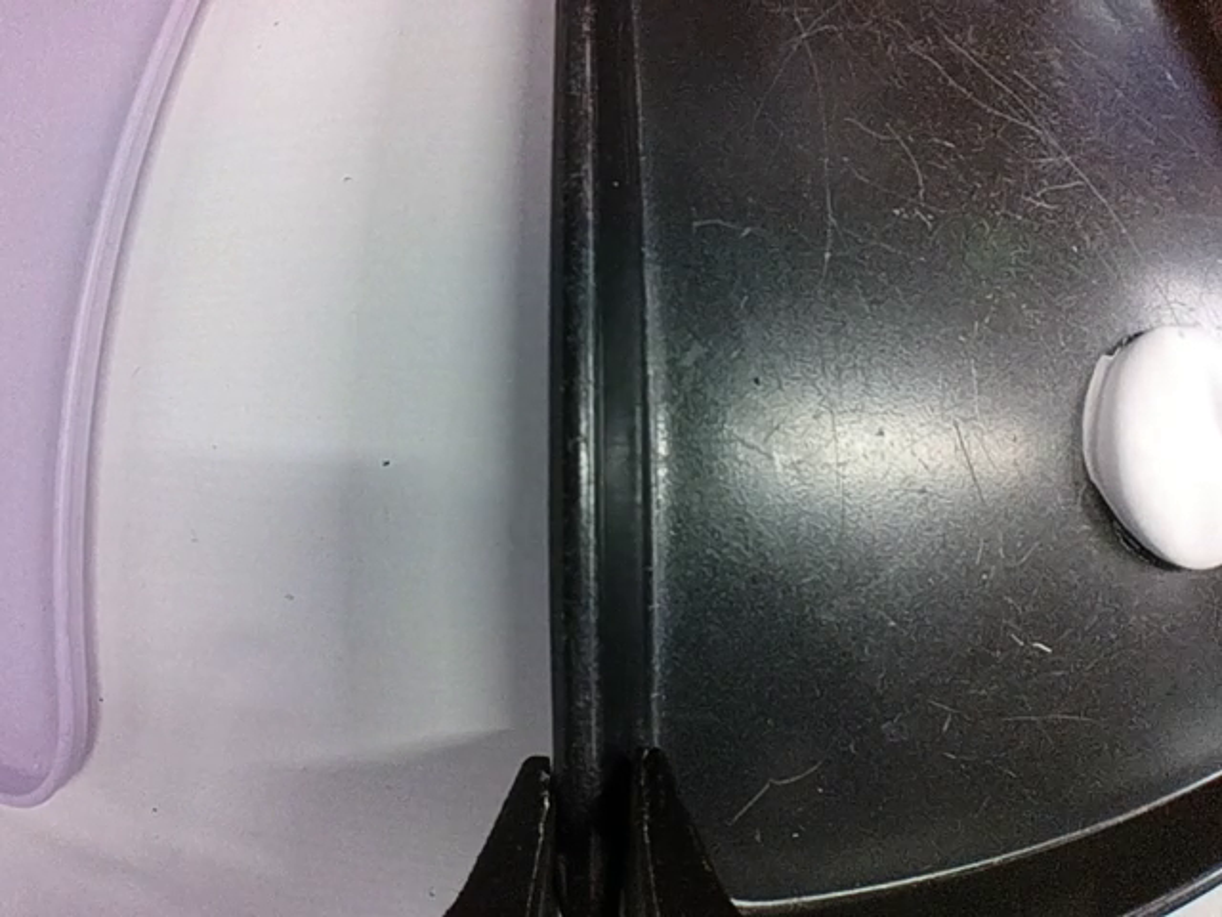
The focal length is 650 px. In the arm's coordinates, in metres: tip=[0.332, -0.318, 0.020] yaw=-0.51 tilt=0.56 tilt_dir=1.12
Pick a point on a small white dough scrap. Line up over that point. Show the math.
Small white dough scrap: pixel (1152, 421)
Where the gripper would land: (590, 783)
Gap right in the image ≈ 0.120 m
Gap up in the image ≈ 0.059 m
Image right, in the arm's axes = (cos(yaw), sin(yaw)) = (cos(-0.51), sin(-0.51)) = (0.873, -0.488)
Image up, in the arm's axes = (-sin(yaw), cos(yaw)) = (0.488, 0.873)
Move = gap right × image right + gap up × image up = 0.120 × (0.873, -0.488) + 0.059 × (0.488, 0.873) = (0.134, -0.007) m
New position = tip + move = (0.332, -0.318) + (0.134, -0.007) = (0.466, -0.325) m
Distance to move = √(0.134² + (-0.007)²) = 0.134 m
Lined up before moving (within 0.02 m)? 0.134 ≥ 0.02, so no
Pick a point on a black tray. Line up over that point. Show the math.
Black tray: pixel (863, 230)
Where the gripper would land: (590, 783)
Gap right in the image ≈ 0.051 m
Gap up in the image ≈ 0.096 m
Image right, in the arm's axes = (cos(yaw), sin(yaw)) = (cos(-0.51), sin(-0.51)) = (0.873, -0.488)
Image up, in the arm's axes = (-sin(yaw), cos(yaw)) = (0.488, 0.873)
Move = gap right × image right + gap up × image up = 0.051 × (0.873, -0.488) + 0.096 × (0.488, 0.873) = (0.091, 0.059) m
New position = tip + move = (0.332, -0.318) + (0.091, 0.059) = (0.423, -0.259) m
Distance to move = √(0.091² + 0.059²) = 0.108 m
Lined up before moving (within 0.02 m)? 0.108 ≥ 0.02, so no
